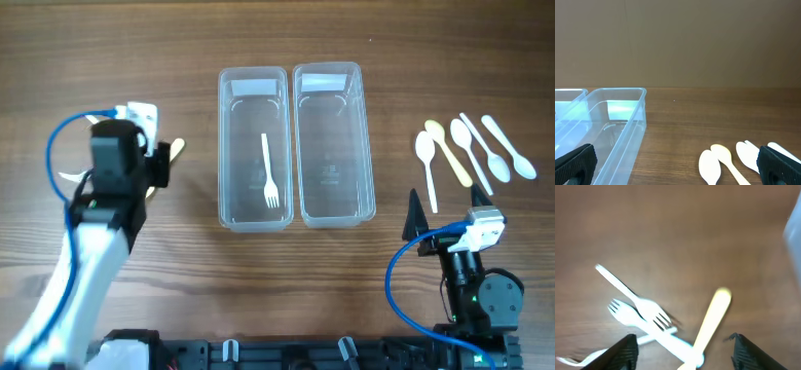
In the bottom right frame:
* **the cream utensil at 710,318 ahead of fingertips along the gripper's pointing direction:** 11.6 cm
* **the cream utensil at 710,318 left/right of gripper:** Right
